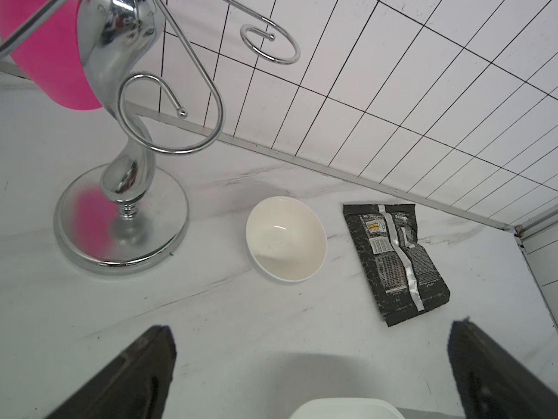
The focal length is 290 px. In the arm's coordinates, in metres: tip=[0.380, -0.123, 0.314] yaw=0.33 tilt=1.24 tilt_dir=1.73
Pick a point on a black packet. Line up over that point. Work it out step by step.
Black packet: pixel (402, 286)
Spot straight below the gripper: (181, 411)
Offset right in the picture ≈ 0.313 m
Offset up in the picture ≈ 0.164 m
Picture right, in the arm's axes = (cos(yaw), sin(yaw)) = (cos(0.33), sin(0.33)) = (0.946, 0.324)
Picture up, in the arm's axes = (-sin(yaw), cos(yaw)) = (-0.324, 0.946)
Move = offset right × picture right + offset up × picture up = 0.313 × (0.946, 0.324) + 0.164 × (-0.324, 0.946) = (0.243, 0.257) m
New position = tip + move = (0.380, -0.123) + (0.243, 0.257) = (0.623, 0.134) m
Length of the move = √(0.243² + 0.257²) = 0.354 m
Lined up before the move (within 0.02 m)? 0.354 ≥ 0.02, so no
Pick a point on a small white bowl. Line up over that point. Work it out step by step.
Small white bowl: pixel (284, 229)
Spot straight below the gripper: (181, 411)
Offset right in the picture ≈ 0.095 m
Offset up in the picture ≈ 0.209 m
Picture right, in the arm's axes = (cos(yaw), sin(yaw)) = (cos(0.33), sin(0.33)) = (0.946, 0.324)
Picture up, in the arm's axes = (-sin(yaw), cos(yaw)) = (-0.324, 0.946)
Move = offset right × picture right + offset up × picture up = 0.095 × (0.946, 0.324) + 0.209 × (-0.324, 0.946) = (0.022, 0.228) m
New position = tip + move = (0.380, -0.123) + (0.022, 0.228) = (0.402, 0.105) m
Length of the move = √(0.022² + 0.228²) = 0.229 m
Lined up before the move (within 0.02 m)? 0.229 ≥ 0.02, so no
